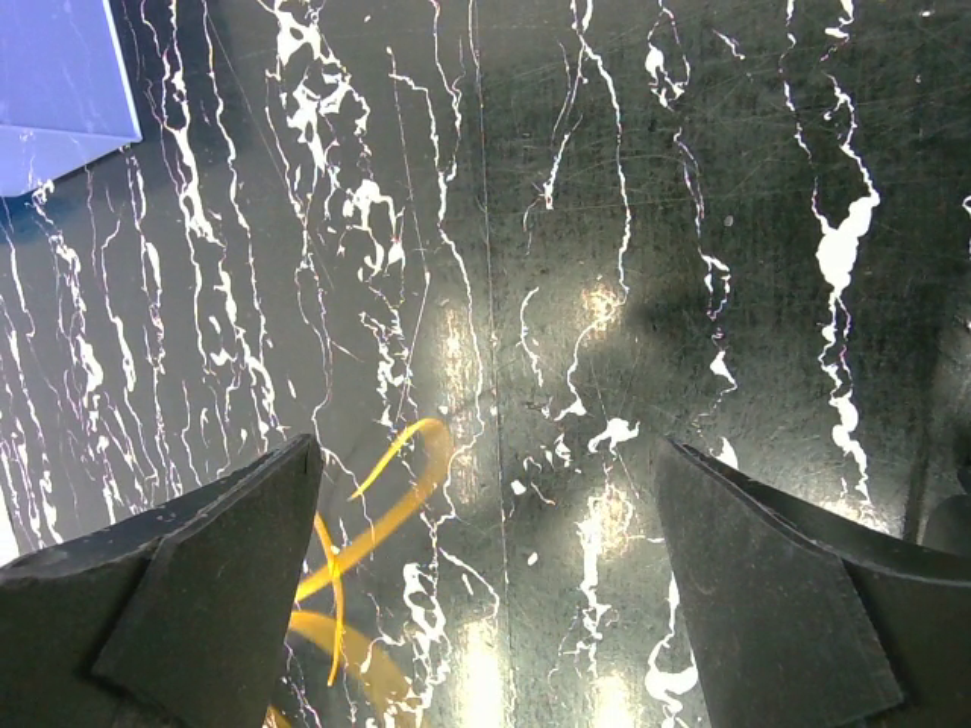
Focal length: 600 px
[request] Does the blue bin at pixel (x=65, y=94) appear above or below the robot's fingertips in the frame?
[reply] above
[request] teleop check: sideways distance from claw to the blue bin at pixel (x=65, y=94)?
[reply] 0.247 meters to the left
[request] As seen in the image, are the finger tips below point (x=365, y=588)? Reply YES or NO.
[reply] NO
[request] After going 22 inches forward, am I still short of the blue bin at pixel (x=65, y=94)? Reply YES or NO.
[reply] NO
